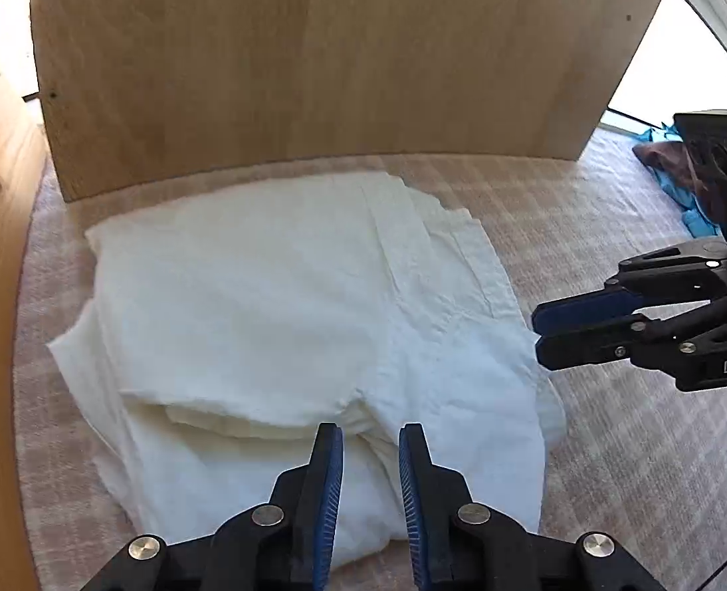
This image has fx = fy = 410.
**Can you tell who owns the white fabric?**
No, I can't tell who owns it from what I see.

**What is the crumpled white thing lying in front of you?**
It's a piece of white fabric, possibly a garment, bunched up and loosely folded.

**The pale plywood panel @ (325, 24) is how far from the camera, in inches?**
9.0

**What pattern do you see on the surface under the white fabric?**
It has a checked pattern in muted pinkish-brown and cream tones.

